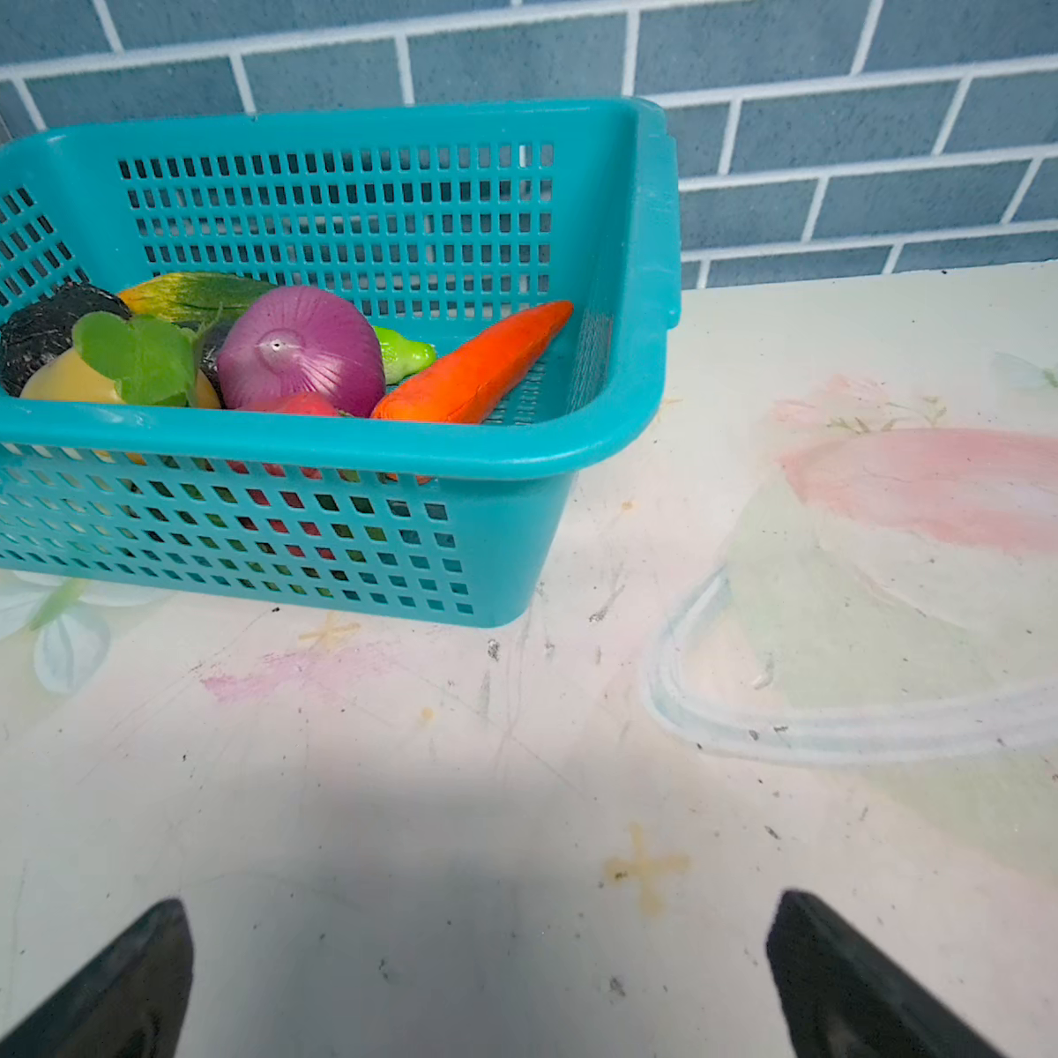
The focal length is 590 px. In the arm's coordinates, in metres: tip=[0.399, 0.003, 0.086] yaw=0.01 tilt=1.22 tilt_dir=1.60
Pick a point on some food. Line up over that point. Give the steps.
Food: at (304, 343)
Going straight down, the gripper lands at: (493, 1016)
Error right in the image ≈ -0.074 m
Error up in the image ≈ 0.218 m
Image right, in the arm's axes = (cos(yaw), sin(yaw)) = (cos(0.01), sin(0.01)) = (1.000, 0.010)
Image up, in the arm's axes = (-sin(yaw), cos(yaw)) = (-0.010, 1.000)
Move = error right × image right + error up × image up = -0.074 × (1.000, 0.010) + 0.218 × (-0.010, 1.000) = (-0.076, 0.217) m
New position = tip + move = (0.399, 0.003) + (-0.076, 0.217) = (0.323, 0.220) m
Distance to move = √((-0.076)² + 0.217²) = 0.230 m
Already lined up (within 0.02 m)? 0.230 ≥ 0.02, so no
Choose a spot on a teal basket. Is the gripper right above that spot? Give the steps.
Teal basket: at (451, 214)
Going straight down, the gripper lands at: (493, 1016)
Error right in the image ≈ -0.011 m
Error up in the image ≈ 0.335 m
Image right, in the arm's axes = (cos(yaw), sin(yaw)) = (cos(0.01), sin(0.01)) = (1.000, 0.010)
Image up, in the arm's axes = (-sin(yaw), cos(yaw)) = (-0.010, 1.000)
Move = error right × image right + error up × image up = -0.011 × (1.000, 0.010) + 0.335 × (-0.010, 1.000) = (-0.014, 0.335) m
New position = tip + move = (0.399, 0.003) + (-0.014, 0.335) = (0.385, 0.338) m
Distance to move = √((-0.014)² + 0.335²) = 0.335 m
Lined up (within 0.02 m)? 0.335 ≥ 0.02, so no
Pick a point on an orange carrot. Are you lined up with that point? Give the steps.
Orange carrot: at (458, 391)
Going straight down, the gripper lands at: (493, 1016)
Error right in the image ≈ -0.009 m
Error up in the image ≈ 0.216 m
Image right, in the arm's axes = (cos(yaw), sin(yaw)) = (cos(0.01), sin(0.01)) = (1.000, 0.010)
Image up, in the arm's axes = (-sin(yaw), cos(yaw)) = (-0.010, 1.000)
Move = error right × image right + error up × image up = -0.009 × (1.000, 0.010) + 0.216 × (-0.010, 1.000) = (-0.011, 0.216) m
New position = tip + move = (0.399, 0.003) + (-0.011, 0.216) = (0.388, 0.219) m
Distance to move = √((-0.011)² + 0.216²) = 0.216 m
Lined up (within 0.02 m)? 0.216 ≥ 0.02, so no
